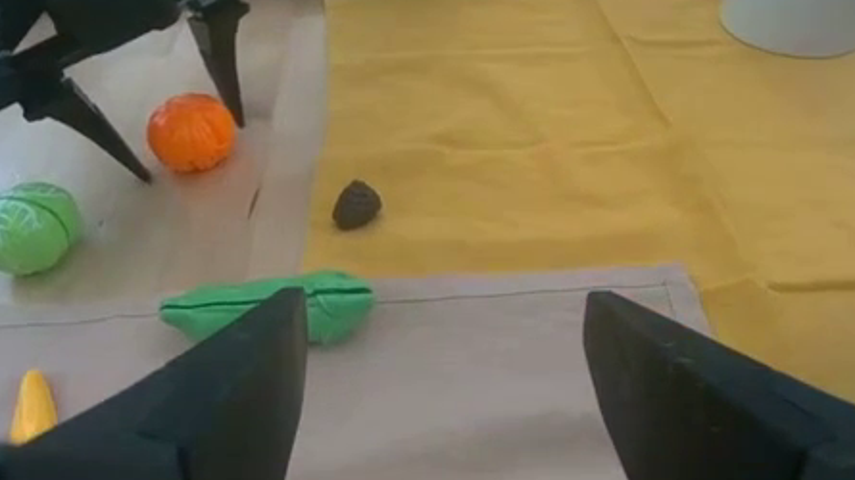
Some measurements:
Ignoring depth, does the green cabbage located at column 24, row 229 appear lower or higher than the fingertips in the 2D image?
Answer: higher
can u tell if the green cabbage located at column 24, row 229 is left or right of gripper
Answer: left
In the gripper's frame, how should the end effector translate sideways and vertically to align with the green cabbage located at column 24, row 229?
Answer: left 19.4 centimeters and down 5.7 centimeters
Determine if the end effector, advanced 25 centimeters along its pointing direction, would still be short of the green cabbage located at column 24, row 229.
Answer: nope
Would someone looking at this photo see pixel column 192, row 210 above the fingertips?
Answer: yep
